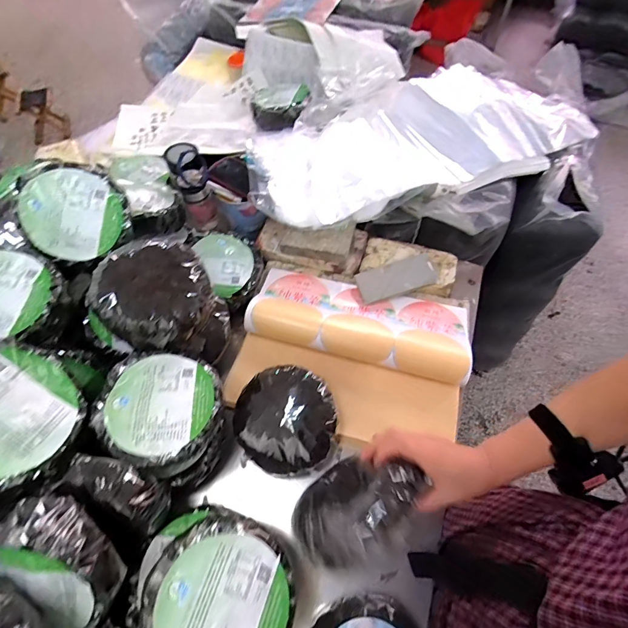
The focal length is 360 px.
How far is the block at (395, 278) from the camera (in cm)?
77.7
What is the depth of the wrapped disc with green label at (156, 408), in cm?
56.7
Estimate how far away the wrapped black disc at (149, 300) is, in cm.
58.8
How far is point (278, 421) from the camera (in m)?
0.586
